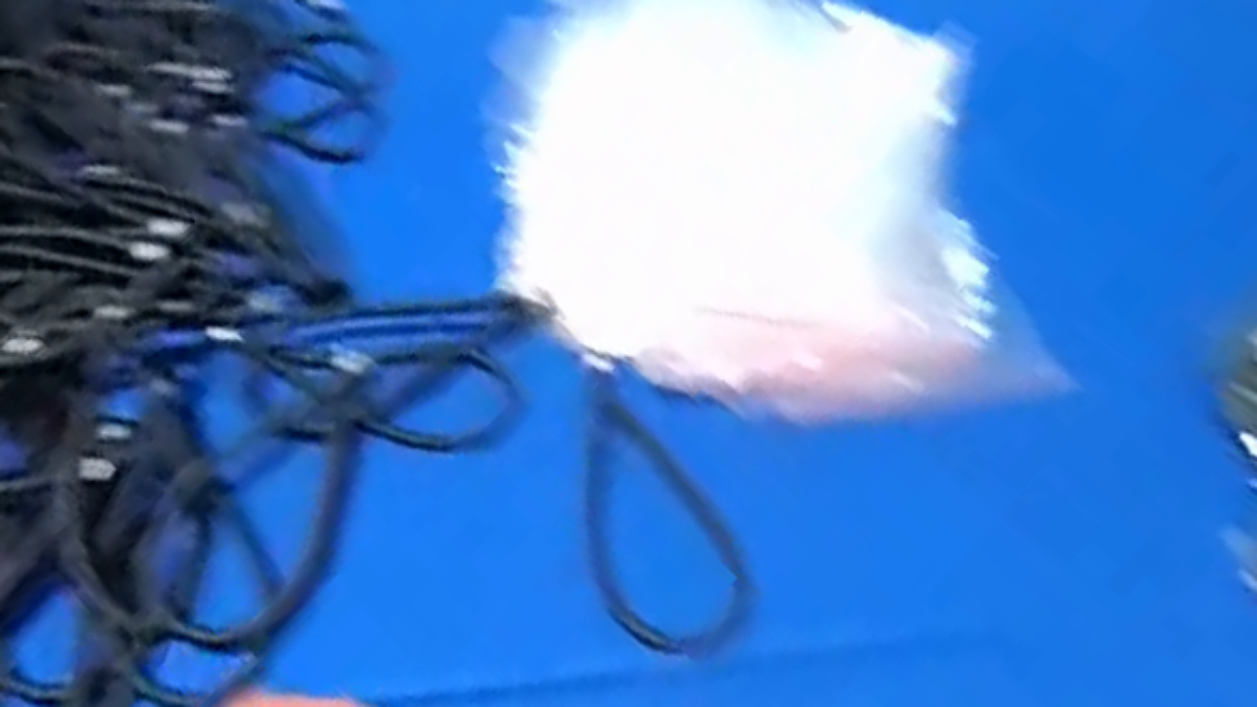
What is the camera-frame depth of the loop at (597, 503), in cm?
62.4
